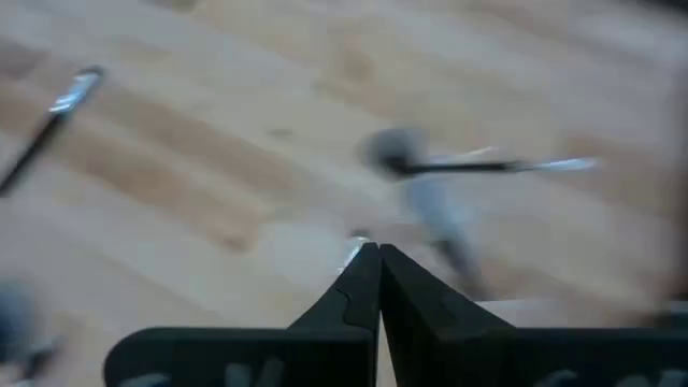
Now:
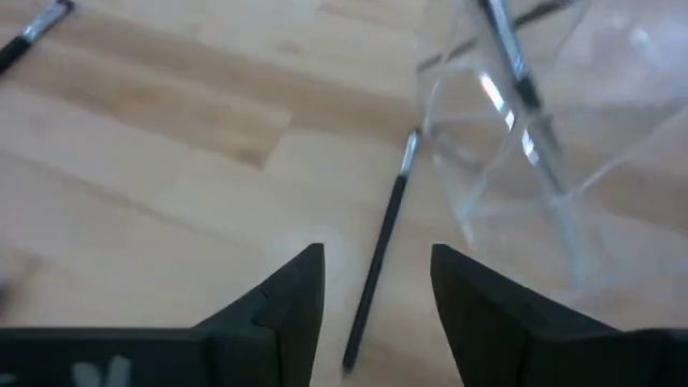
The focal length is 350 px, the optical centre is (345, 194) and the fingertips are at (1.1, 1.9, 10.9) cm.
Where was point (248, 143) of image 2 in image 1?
[233, 231]
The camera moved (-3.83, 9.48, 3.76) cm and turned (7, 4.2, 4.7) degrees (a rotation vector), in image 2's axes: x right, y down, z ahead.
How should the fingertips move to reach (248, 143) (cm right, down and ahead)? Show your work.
Same point in image 1: (233, 231)
Lens distortion: small
Corrected for the turn = (233, 231) rotated by (-7, -4.2, -4.7) degrees = (206, 287)
Shift in y = 287 - 143 = 144 px
Pixels from centre = 287 - 194 = 93 px
Depth = (focal length * move down - pixels from centre * move ahead) / shift = (350 * 9.48 - 93 * 3.76) / 144 = (3318 - 349.68) / 144 = 2968.32 / 144 = 20.6 cm
Right of the camera = (x - centre x) * depth / focal length = (248 - 345) * 20.6 / 350 = -5.7 cm
Down from the camera = (y - centre y) * depth / focal length = (143 - 194) * 20.6 / 350 = -3.0 cm
Offset = (right, down, depth) - fingertips = (-5.7, -3.0, 20.6) - (1.1, 1.9, 10.9) = (-6.8, -4.9, 9.7) cm
Between the fingers? no
